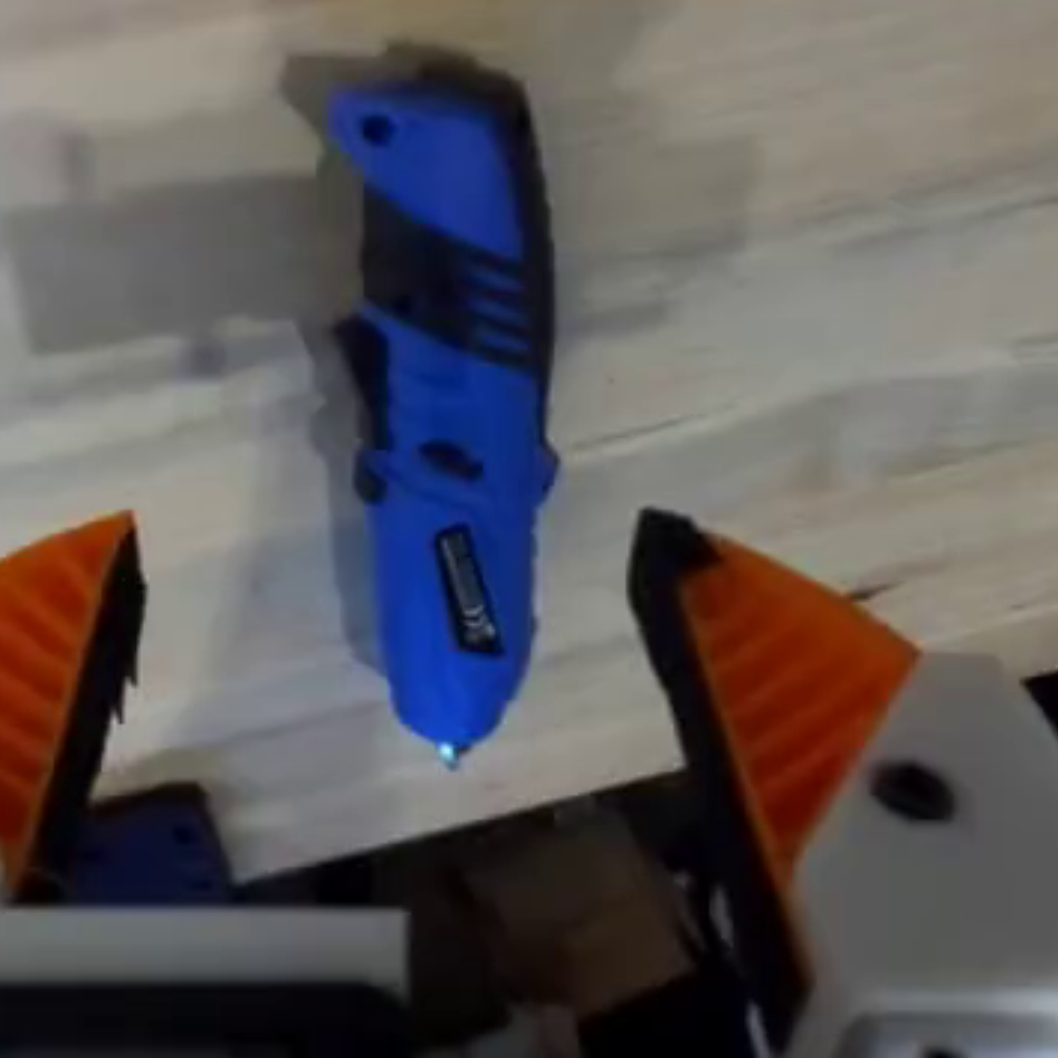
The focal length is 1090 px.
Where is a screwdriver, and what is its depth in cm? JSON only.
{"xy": [439, 406], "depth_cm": 26.2}
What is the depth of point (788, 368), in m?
0.325
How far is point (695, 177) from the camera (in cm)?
28.1
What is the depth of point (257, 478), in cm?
30.6
